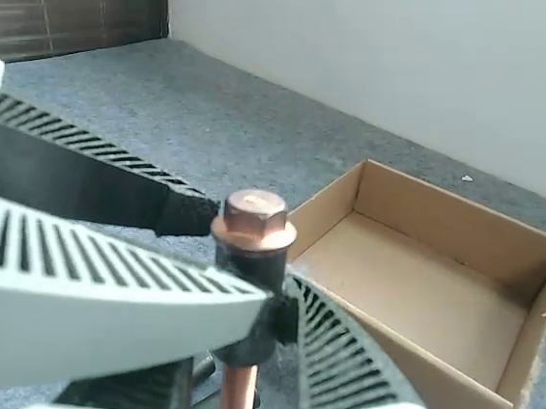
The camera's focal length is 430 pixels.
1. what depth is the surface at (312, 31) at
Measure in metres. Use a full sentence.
Looking through the camera, the surface at (312, 31) is about 0.539 metres away.
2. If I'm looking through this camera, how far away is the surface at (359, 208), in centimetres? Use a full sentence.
The range from the camera to the surface at (359, 208) is 37.1 centimetres.
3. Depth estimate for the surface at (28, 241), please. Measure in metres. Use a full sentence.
The distance from the camera to the surface at (28, 241) is 0.072 metres.
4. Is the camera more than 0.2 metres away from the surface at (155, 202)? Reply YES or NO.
NO.
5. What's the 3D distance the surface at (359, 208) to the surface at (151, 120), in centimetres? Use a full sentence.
As the crow flies, the surface at (359, 208) to the surface at (151, 120) is 26.3 centimetres.
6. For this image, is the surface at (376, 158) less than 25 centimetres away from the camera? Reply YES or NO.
NO.
